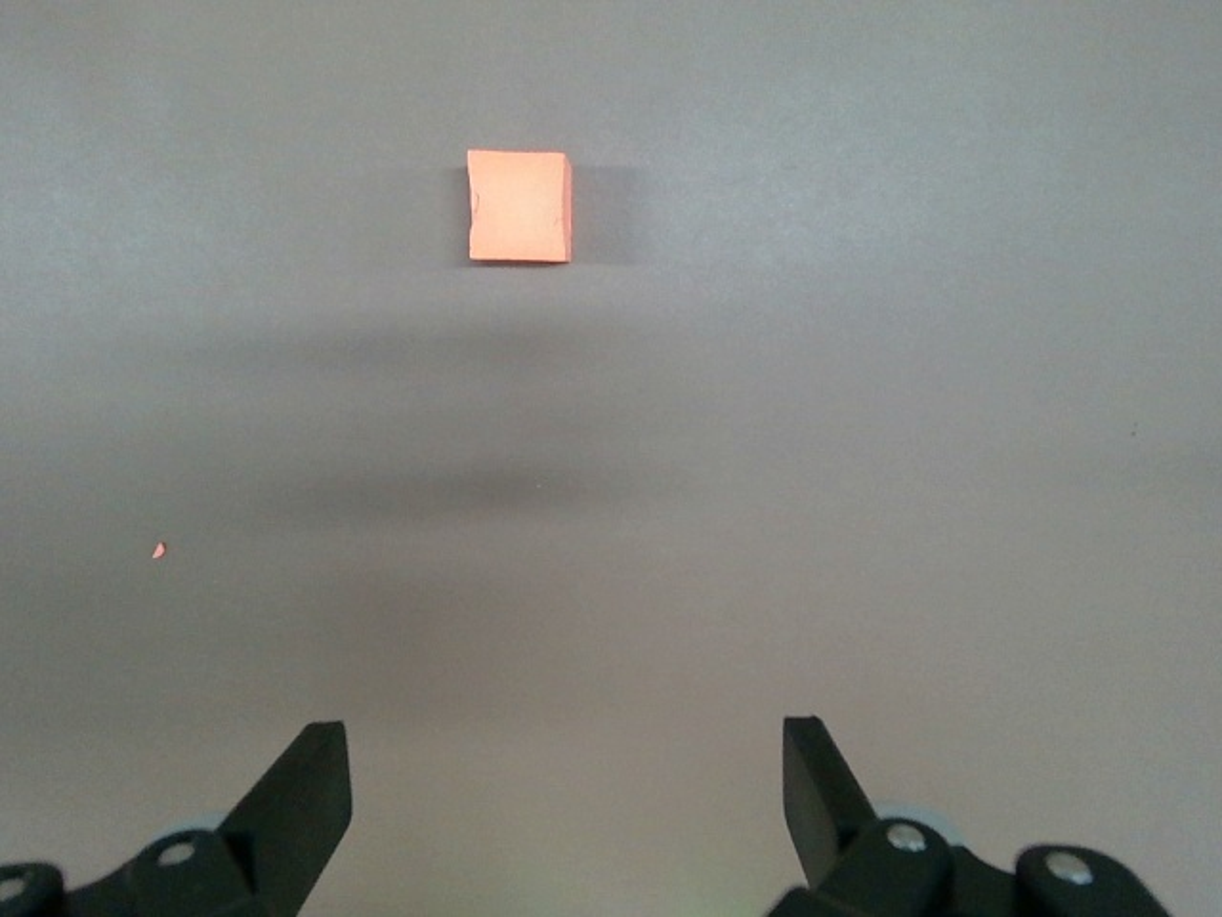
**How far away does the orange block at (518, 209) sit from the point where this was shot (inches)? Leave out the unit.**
17.8

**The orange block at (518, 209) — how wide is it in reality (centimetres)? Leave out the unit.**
6.3

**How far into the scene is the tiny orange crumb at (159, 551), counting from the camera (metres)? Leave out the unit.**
0.566

